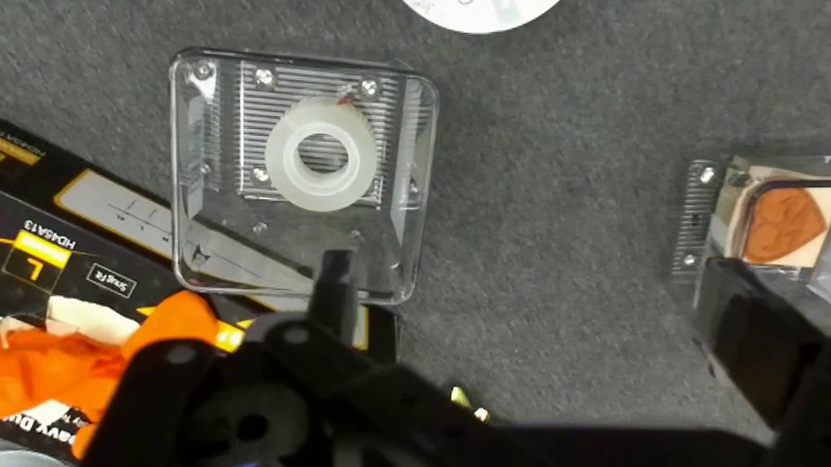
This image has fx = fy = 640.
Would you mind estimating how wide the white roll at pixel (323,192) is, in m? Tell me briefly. The breadth of the white roll at pixel (323,192) is about 0.053 m.
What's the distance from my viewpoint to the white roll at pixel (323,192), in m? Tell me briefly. The camera is separated from the white roll at pixel (323,192) by 0.322 m.
